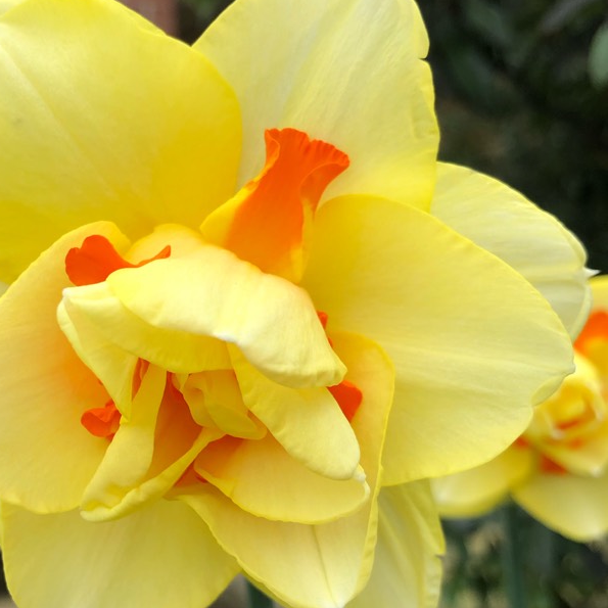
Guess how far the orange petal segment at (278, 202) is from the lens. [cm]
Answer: Depth: 16 centimeters.
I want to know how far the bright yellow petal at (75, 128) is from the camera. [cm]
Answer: It's about 16 centimeters away.
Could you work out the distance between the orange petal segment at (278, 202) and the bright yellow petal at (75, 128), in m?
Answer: Estimated: 0.03 meters.
